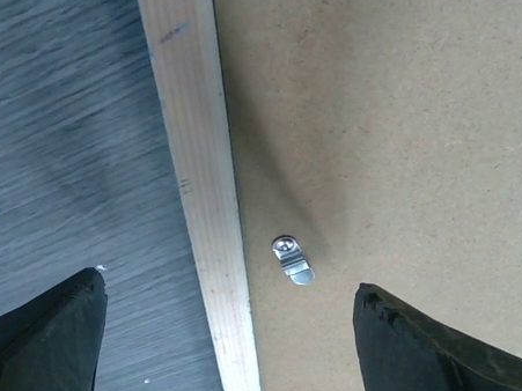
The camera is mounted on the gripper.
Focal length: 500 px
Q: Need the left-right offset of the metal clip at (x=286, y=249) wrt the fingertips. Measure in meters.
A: 0.019 meters right
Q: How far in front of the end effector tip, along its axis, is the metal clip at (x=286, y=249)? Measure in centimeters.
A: 2.1 centimeters
